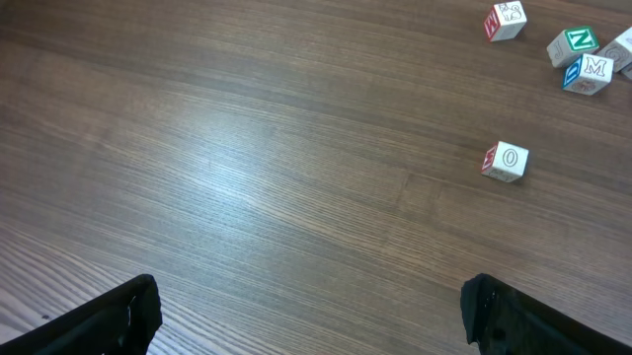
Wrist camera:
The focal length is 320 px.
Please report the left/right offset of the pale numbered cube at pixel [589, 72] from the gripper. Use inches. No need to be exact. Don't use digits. Right: twelve inches
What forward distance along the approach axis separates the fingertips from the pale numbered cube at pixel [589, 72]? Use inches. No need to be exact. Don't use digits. Twelve inches
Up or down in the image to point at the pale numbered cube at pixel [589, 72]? Up
